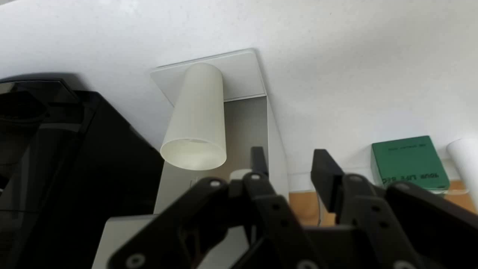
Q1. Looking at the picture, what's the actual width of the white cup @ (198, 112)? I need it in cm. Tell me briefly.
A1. 7.4 cm wide.

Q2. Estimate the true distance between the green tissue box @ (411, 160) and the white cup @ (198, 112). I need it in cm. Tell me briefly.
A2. approx 46.8 cm

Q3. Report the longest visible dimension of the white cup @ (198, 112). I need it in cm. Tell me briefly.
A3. It's 16.3 cm long.

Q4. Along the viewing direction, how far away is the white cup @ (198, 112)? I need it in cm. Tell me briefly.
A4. Looks like 36.3 cm.

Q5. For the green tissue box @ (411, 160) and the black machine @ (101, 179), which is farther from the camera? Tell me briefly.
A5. the green tissue box

